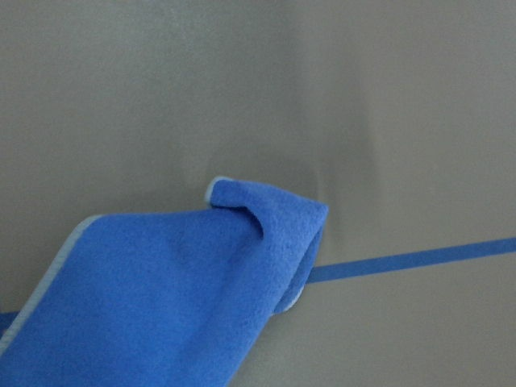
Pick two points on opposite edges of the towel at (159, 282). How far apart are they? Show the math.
Real span ≈ 15.5 cm
Edge pixels: (40, 282), (304, 282)
Apparent span = 304 - 40 = 264 px
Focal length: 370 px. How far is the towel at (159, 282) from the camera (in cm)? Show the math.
Distance from the camera = focal length · real span / apparent span = 370 · 15.5 / 264 = 21.7 cm
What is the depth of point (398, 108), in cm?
24.6
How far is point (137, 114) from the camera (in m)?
0.227
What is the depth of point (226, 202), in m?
0.206
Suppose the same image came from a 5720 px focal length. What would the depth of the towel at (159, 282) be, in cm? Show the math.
Distance from the camera = focal length · real span / apparent span = 5720 · 15.5 / 264 = 335.8 cm
